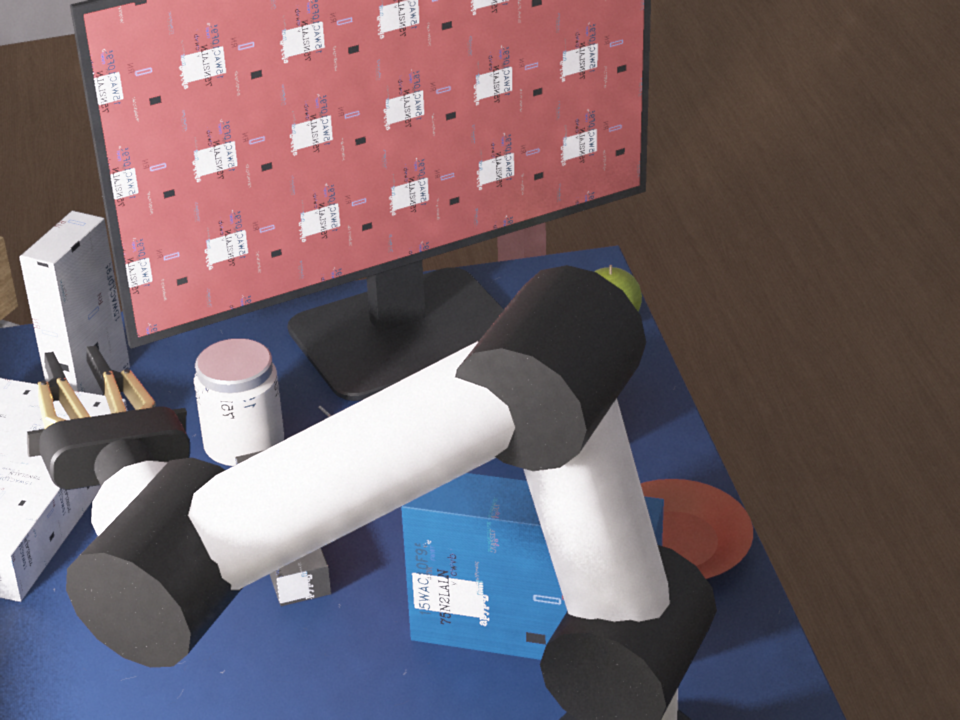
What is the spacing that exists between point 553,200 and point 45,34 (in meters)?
2.564

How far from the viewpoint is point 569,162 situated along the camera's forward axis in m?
1.997

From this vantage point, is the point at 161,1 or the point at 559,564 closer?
the point at 559,564

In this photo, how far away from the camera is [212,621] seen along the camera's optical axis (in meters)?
1.278

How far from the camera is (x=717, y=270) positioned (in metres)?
3.430

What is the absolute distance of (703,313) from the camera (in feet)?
10.895

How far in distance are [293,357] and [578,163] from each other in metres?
0.368

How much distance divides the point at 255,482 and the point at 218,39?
59.7cm

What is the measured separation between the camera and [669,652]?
4.482 ft

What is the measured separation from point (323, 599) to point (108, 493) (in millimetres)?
410

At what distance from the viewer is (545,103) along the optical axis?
194.0 centimetres

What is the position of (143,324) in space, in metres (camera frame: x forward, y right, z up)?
(1.850, -0.332, 0.035)

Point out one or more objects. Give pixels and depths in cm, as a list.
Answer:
- jar (238, 399): 179.4 cm

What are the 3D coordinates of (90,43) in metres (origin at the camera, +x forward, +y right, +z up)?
(1.666, -0.346, 0.281)

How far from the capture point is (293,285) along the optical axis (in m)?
1.911

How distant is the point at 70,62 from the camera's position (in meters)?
4.177

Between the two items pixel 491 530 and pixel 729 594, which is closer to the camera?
pixel 491 530

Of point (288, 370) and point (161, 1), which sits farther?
point (288, 370)
